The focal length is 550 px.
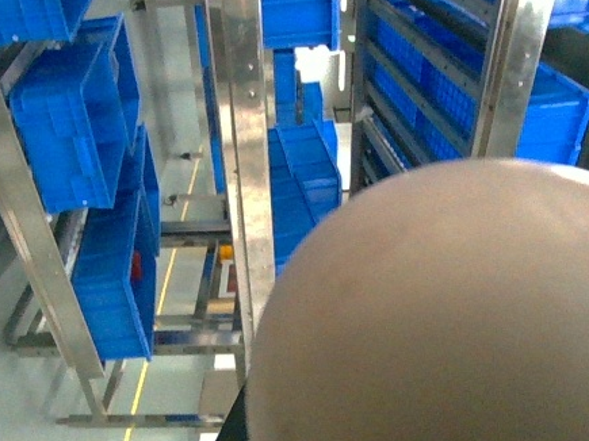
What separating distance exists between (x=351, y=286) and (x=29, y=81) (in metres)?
1.32

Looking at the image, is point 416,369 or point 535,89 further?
point 535,89

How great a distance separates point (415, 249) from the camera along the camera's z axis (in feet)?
0.24

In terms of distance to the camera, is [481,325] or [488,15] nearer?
[481,325]

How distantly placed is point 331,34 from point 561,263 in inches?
46.08

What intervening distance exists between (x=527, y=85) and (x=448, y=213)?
1.18 metres

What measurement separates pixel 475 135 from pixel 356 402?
127.0 centimetres

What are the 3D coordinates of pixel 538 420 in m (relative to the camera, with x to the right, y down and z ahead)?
(0.027, 0.022, 0.062)

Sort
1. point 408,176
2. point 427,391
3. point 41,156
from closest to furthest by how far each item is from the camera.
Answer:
point 427,391 → point 408,176 → point 41,156

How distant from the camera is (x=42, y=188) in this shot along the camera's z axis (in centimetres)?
124.1

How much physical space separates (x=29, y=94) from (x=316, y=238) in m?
1.23

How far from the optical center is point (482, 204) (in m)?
0.07

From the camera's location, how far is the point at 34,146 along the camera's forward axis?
1192mm

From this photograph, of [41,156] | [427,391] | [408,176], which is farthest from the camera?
[41,156]

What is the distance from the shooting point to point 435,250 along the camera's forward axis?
0.234ft

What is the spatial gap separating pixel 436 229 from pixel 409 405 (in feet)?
0.07

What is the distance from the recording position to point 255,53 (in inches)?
37.46

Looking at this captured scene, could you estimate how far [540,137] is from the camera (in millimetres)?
1272

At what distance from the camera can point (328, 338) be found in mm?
72

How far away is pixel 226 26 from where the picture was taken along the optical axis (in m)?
0.92

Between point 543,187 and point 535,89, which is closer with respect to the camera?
point 543,187

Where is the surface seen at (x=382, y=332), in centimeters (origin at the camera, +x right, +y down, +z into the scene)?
(1.1, 1.4, 6.8)

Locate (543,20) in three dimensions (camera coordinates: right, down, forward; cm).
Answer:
(47.3, -38.1, 106.2)
